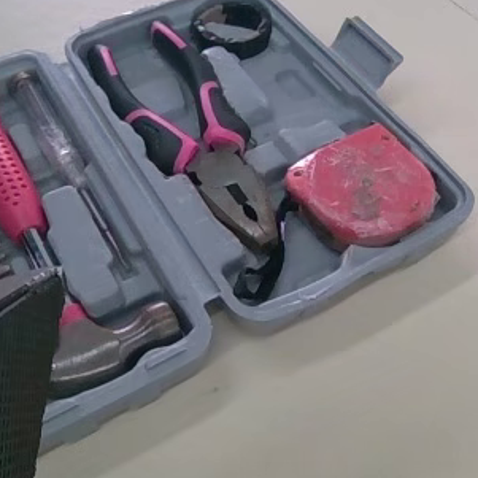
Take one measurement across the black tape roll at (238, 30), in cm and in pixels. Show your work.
Physical size ≈ 4.4 cm
Opposite edges: (191, 30), (270, 30)
Apparent size = 270 − 191 = 79 px
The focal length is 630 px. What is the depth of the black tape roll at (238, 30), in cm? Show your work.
Depth = focal length × physical size / apparent size = 630 × 4.4 / 79 = 35.1 cm
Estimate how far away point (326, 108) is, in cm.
31.4
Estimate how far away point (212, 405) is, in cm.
23.6
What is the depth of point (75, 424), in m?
0.21
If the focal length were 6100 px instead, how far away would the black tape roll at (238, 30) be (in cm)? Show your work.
Depth = focal length × physical size / apparent size = 6100 × 4.4 / 79 = 339.7 cm
